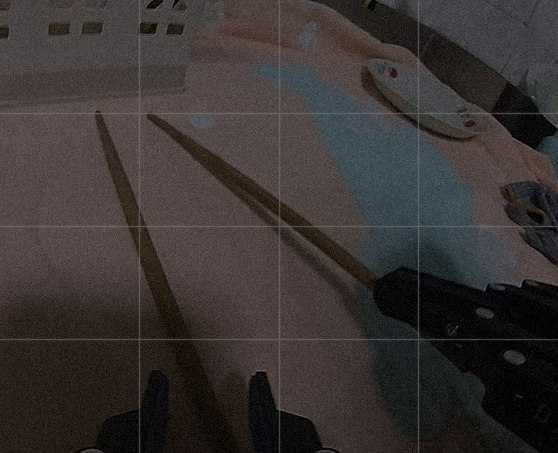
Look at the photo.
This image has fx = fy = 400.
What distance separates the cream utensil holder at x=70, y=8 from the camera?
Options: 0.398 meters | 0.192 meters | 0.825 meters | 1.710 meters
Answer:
0.192 meters
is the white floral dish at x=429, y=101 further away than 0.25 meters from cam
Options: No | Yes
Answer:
Yes
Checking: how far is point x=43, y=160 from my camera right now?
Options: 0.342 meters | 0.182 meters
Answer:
0.182 meters
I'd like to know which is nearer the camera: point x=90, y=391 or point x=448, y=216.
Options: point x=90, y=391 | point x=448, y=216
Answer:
point x=90, y=391
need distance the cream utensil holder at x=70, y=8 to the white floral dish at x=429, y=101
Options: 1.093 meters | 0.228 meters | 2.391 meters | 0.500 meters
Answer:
0.500 meters
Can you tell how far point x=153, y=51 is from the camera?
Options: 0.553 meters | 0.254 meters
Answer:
0.254 meters
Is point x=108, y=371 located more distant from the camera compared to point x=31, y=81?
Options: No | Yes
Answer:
No
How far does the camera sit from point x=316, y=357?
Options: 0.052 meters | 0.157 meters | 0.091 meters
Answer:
0.157 meters
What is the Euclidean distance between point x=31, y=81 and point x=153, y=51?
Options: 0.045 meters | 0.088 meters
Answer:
0.088 meters
